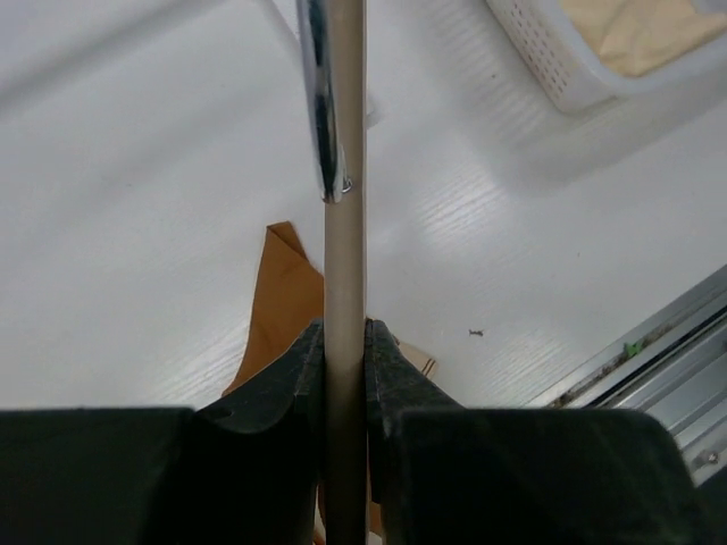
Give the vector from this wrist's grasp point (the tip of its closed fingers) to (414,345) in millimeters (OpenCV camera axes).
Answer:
(45, 39, 221)

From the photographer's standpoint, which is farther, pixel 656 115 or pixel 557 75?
pixel 656 115

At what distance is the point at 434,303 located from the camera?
37.6 cm

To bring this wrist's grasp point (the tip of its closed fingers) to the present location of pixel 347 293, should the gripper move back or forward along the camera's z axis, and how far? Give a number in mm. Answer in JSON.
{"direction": "back", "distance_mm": 33}

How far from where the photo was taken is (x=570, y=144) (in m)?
0.403

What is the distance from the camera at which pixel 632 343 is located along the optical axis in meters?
0.379

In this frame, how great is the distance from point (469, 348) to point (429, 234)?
102 millimetres

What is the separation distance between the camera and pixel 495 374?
369 millimetres

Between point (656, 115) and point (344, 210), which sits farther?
point (656, 115)

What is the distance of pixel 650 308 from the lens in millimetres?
382

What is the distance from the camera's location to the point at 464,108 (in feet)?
1.325

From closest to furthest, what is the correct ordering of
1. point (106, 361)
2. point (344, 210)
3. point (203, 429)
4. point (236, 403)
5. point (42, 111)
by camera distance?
point (203, 429), point (236, 403), point (344, 210), point (106, 361), point (42, 111)

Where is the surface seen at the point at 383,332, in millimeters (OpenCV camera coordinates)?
(5, 15, 128)

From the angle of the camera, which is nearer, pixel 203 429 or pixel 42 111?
pixel 203 429

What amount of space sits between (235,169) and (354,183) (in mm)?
299

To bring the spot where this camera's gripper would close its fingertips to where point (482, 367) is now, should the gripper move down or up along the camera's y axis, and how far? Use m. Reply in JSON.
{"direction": "down", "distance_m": 0.057}

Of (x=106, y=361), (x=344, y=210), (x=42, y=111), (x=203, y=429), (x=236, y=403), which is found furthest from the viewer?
(x=42, y=111)

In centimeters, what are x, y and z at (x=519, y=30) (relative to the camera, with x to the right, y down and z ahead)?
(13.2, -21.4, 37.9)

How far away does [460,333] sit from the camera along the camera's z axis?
1.224 ft

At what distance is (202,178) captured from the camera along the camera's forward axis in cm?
38.5

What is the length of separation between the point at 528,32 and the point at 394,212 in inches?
7.30

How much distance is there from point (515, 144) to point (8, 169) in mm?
444

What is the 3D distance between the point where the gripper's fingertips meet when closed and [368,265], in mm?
231

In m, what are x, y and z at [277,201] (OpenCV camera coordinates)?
(-0.077, -0.067, 0.384)

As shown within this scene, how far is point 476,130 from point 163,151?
27.9 cm

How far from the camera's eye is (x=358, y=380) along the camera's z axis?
0.115 metres

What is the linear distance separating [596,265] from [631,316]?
5.2cm
